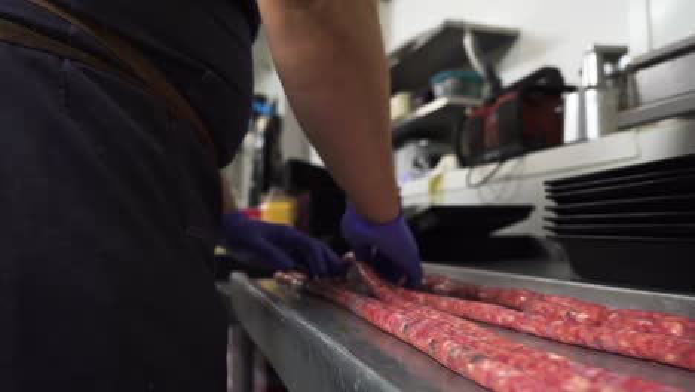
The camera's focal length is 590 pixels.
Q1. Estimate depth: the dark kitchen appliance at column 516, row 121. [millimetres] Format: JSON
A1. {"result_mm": 1474}

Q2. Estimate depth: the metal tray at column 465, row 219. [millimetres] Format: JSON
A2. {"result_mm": 1236}

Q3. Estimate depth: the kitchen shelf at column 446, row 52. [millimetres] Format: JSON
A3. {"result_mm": 2157}

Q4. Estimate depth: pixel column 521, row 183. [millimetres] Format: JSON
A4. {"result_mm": 1495}

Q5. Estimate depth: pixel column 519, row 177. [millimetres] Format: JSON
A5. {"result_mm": 1498}

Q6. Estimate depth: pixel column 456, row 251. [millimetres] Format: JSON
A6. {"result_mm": 1300}

